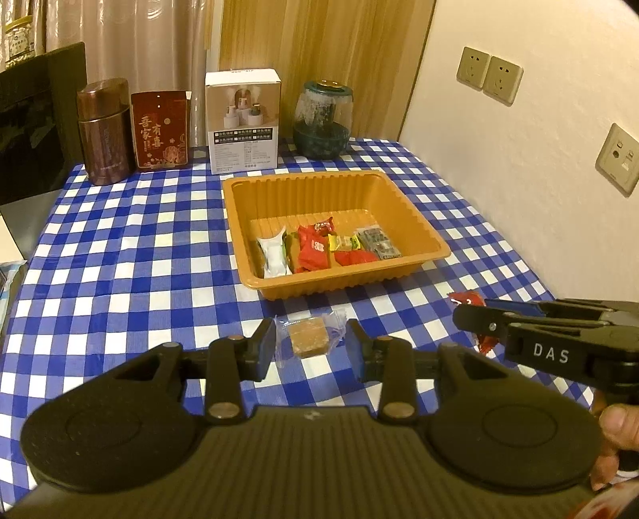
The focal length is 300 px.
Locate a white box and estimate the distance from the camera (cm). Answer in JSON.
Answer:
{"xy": [243, 124], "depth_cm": 49.4}

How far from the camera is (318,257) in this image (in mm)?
383

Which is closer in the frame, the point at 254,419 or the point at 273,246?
the point at 254,419

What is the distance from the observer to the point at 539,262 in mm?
450

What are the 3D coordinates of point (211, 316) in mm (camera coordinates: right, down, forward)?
(-116, 75, 326)

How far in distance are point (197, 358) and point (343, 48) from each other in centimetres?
69.7

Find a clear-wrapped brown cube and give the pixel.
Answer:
(308, 339)

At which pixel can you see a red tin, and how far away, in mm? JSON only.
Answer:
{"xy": [161, 130], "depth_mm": 471}

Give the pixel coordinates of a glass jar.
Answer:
(322, 116)

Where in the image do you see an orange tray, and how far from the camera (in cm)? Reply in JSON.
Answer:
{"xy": [431, 240], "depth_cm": 38.9}

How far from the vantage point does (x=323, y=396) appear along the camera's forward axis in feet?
0.91

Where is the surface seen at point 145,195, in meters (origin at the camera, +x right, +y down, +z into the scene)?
(-0.295, -0.101, 0.466)

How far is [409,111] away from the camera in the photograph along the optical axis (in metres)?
0.74

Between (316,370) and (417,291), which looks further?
(417,291)

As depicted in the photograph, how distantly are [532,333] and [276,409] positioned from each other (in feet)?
0.42

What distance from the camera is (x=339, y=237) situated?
1.425 feet

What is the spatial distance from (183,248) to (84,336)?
18.8cm

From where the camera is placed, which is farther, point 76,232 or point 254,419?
point 76,232

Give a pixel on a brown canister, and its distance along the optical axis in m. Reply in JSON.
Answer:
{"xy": [105, 132], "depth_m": 0.409}

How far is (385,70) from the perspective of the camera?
63.3 centimetres

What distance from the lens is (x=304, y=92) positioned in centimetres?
54.7

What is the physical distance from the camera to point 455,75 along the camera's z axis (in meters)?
0.55

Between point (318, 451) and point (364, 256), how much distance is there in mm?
350
